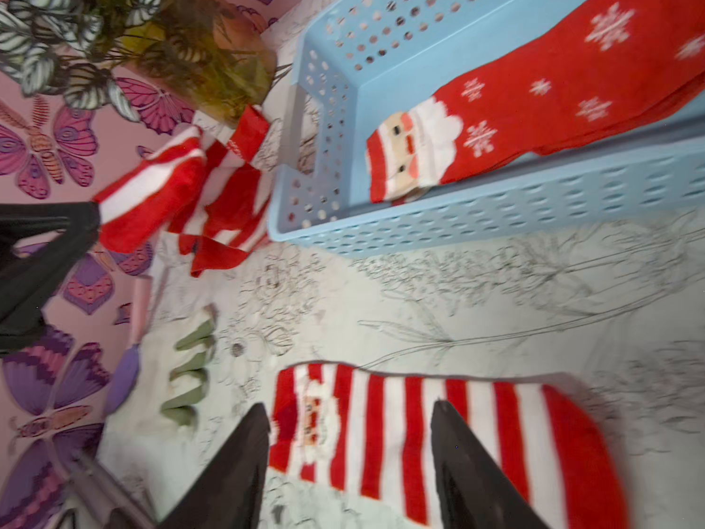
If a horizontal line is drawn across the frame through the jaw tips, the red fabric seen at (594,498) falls below it.
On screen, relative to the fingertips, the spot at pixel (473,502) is lower.
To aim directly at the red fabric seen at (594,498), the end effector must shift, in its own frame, down.
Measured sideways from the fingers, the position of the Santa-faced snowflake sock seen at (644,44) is 16.0 centimeters to the right.
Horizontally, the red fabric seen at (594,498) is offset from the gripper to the right.
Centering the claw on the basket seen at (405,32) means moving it 5.0 centimeters to the right and 11.7 centimeters up.
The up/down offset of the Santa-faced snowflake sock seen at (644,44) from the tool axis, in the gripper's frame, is 10.0 centimeters up.
